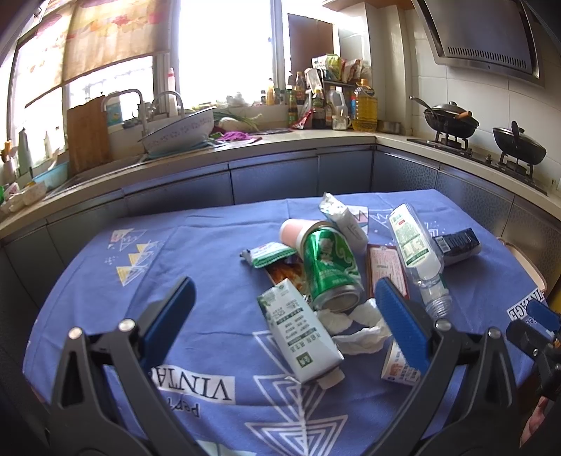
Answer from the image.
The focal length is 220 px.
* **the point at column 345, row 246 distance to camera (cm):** 29
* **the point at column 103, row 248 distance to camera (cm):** 41
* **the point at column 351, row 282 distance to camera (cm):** 24
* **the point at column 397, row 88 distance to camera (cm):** 114
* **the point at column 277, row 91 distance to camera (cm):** 123
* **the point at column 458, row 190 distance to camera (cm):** 68
